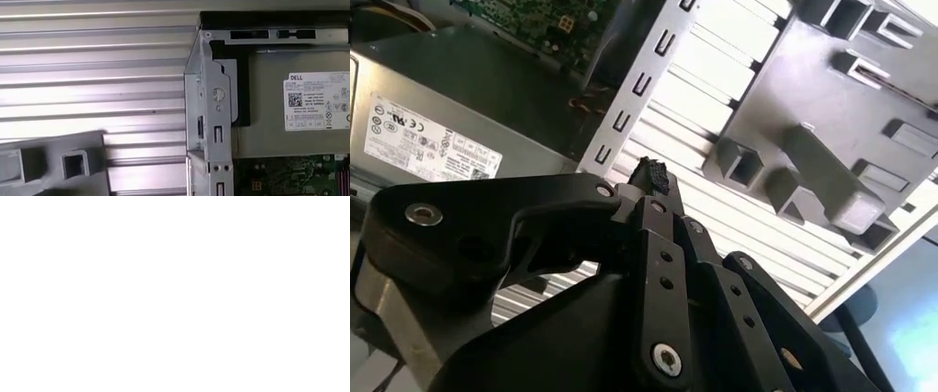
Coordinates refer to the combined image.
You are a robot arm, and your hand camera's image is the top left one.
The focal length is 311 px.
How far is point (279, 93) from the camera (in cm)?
22.5
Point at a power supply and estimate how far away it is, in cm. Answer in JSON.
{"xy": [317, 109], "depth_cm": 22.7}
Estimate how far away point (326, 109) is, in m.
0.228
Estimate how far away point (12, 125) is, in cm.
37.1
